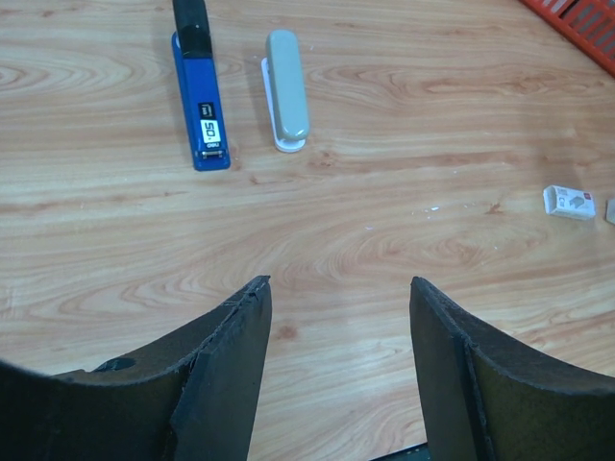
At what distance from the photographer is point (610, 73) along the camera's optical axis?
554 millimetres

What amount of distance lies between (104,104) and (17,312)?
0.187 meters

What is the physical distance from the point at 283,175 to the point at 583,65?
1.546 feet

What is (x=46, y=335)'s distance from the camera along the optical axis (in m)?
0.321

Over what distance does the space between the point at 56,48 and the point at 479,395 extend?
0.453 metres

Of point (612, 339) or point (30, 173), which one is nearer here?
point (30, 173)

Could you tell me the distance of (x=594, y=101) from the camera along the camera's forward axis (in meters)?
0.531

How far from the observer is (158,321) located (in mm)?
339

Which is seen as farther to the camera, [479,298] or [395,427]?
[479,298]

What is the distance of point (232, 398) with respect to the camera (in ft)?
0.311

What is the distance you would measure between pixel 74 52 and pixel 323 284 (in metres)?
0.309

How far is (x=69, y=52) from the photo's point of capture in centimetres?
39.4

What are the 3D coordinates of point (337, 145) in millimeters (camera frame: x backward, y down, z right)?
(-423, -87, 32)

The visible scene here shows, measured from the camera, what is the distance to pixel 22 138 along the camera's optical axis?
0.361 meters

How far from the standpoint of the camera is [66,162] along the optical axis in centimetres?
36.3

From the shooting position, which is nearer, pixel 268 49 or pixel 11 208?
pixel 11 208

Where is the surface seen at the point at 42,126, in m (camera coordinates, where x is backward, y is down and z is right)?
(-0.368, -0.088, -0.222)
